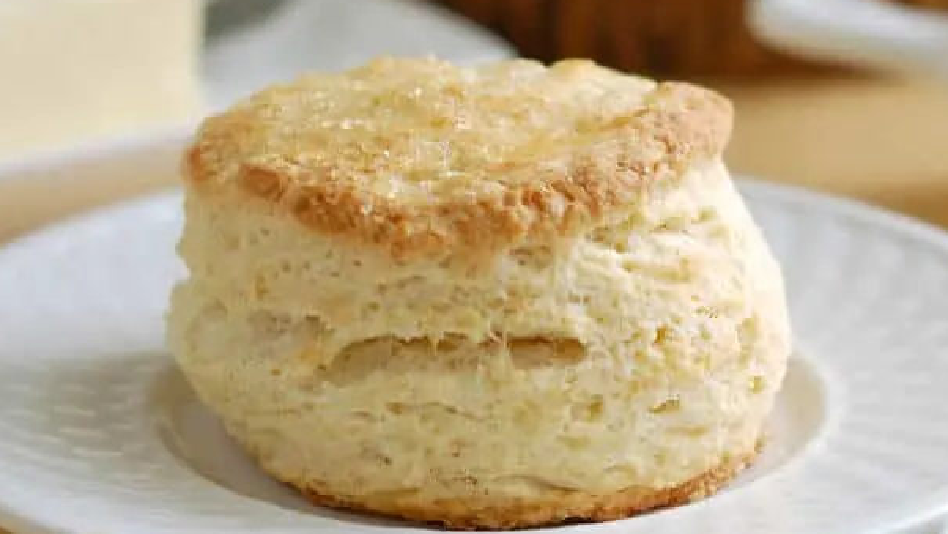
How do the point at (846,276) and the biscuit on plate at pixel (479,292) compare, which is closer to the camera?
the biscuit on plate at pixel (479,292)

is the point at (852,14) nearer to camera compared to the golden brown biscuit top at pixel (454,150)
no

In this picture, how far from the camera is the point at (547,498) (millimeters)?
approx. 422 mm

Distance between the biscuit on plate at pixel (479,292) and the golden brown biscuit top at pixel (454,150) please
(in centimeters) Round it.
approx. 2 cm

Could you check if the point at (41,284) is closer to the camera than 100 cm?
yes

